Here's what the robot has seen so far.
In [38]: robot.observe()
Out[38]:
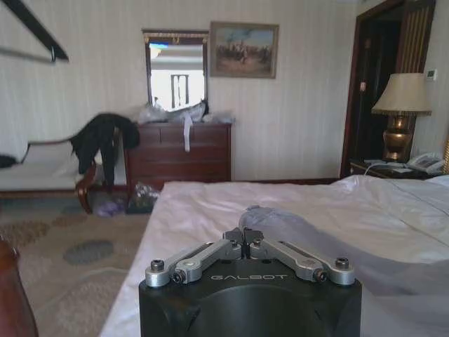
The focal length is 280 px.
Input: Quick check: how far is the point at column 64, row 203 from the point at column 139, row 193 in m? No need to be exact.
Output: 0.9
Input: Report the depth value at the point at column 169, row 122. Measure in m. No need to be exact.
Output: 3.0
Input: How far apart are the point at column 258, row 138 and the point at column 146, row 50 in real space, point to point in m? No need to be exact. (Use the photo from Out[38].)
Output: 1.7
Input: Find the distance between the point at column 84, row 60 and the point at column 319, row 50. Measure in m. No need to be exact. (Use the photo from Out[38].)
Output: 2.8
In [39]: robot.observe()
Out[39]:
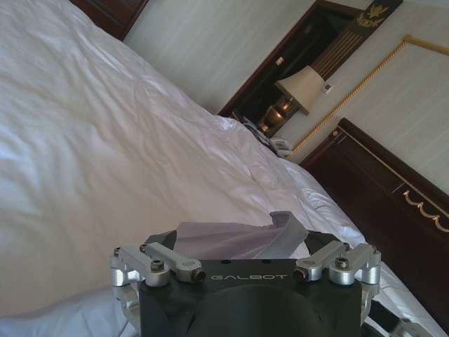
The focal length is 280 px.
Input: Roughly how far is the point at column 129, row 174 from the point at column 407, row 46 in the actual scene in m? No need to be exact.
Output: 2.6
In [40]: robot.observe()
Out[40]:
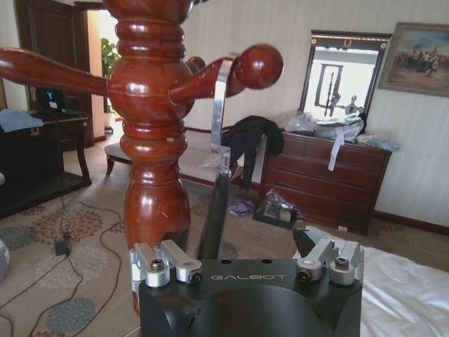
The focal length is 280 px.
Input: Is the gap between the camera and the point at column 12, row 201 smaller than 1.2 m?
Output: no
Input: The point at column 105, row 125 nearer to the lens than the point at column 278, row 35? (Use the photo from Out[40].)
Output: no
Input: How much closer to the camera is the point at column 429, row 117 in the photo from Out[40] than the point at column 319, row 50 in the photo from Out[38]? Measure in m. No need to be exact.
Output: 0.7
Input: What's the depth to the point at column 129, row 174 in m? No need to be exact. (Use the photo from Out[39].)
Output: 0.6
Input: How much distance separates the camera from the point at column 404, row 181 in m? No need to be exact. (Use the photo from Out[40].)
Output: 3.0
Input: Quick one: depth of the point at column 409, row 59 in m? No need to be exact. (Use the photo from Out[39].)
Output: 2.2
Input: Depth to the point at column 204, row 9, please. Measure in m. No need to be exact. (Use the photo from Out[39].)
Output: 3.1
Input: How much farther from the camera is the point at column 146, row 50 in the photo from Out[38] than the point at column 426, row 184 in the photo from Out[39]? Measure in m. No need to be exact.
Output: 1.4
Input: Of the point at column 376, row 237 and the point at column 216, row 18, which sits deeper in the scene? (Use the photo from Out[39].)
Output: point at column 216, row 18
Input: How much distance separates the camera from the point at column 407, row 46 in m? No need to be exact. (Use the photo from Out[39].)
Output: 2.2
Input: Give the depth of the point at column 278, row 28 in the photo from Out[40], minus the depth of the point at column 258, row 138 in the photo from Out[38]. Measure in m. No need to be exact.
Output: -0.6
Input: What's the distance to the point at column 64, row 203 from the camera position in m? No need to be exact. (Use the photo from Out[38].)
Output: 3.1
